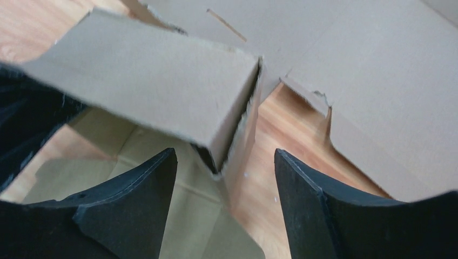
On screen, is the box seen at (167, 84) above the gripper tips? Yes.
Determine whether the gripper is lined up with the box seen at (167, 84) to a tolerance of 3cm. No.
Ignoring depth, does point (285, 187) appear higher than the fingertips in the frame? No.
